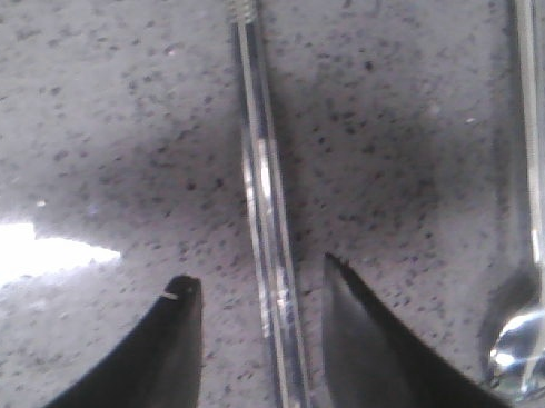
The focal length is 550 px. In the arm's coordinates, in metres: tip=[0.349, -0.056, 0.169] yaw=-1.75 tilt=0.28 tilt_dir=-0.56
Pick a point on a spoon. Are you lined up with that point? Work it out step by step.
Spoon: pixel (537, 349)
Spot straight below the gripper: (248, 246)
Error right in the image: about 0.100 m
Error up in the image: about -0.043 m
Image right, in the arm's axes = (cos(yaw), sin(yaw)) = (cos(-1.75), sin(-1.75)) = (-0.178, -0.984)
Image up, in the arm's axes = (-sin(yaw), cos(yaw)) = (0.984, -0.178)
Move = error right * image right + error up * image up = 0.100 * (-0.178, -0.984) + (-0.043) * (0.984, -0.178) = (-0.060, -0.091) m
New position = tip + move = (0.349, -0.056) + (-0.060, -0.091) = (0.289, -0.147) m
Length of the move = sqrt((-0.060)^2 + (-0.091)^2) = 0.109 m
Lined up (within 0.02 m)? 0.109 >= 0.02, so no
